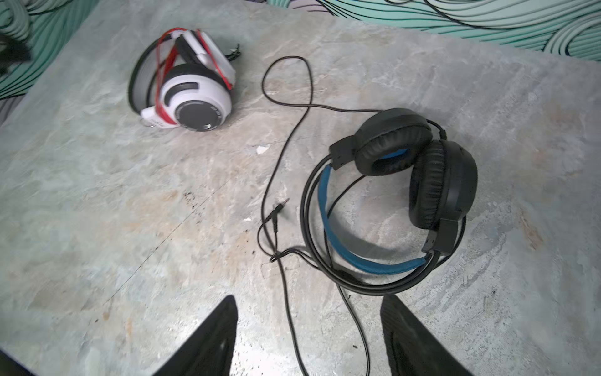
Between the black perforated bracket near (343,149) and the white headphones near (182,80), which object is the farther one from the gripper's fingertips? Format: JSON

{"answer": "white headphones"}

The black headphones near (393,144) to the right of the gripper? Format: JSON

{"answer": true}

Vertically in the image, from the black headphones near (393,144) to the white headphones near (182,80): up or down? Format: JSON

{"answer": "up"}

Would the fingertips go beyond being level with the black headphones near (393,144) if the gripper moved 9 cm the way it points? Format: JSON

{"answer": false}

